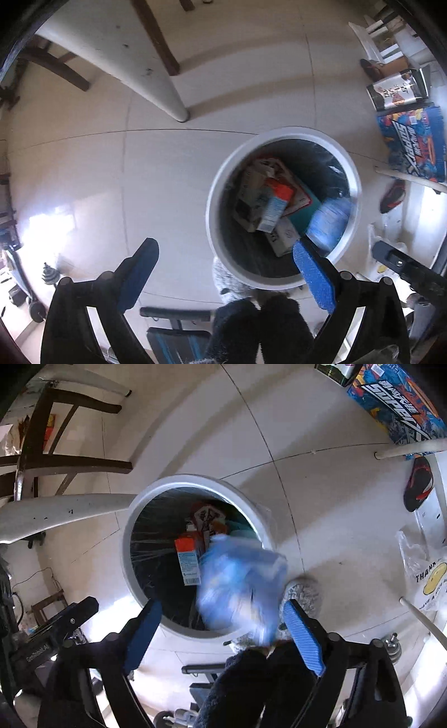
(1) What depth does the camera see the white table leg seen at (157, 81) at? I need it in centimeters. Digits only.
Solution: 20.1
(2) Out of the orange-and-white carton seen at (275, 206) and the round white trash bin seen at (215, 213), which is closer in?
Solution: round white trash bin
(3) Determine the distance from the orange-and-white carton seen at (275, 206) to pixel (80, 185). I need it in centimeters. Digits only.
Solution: 67.9
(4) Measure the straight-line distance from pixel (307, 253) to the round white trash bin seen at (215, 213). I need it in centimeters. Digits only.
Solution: 15.2
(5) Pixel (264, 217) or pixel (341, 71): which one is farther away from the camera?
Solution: pixel (341, 71)
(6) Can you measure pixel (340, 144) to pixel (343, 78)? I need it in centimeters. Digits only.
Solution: 28.7
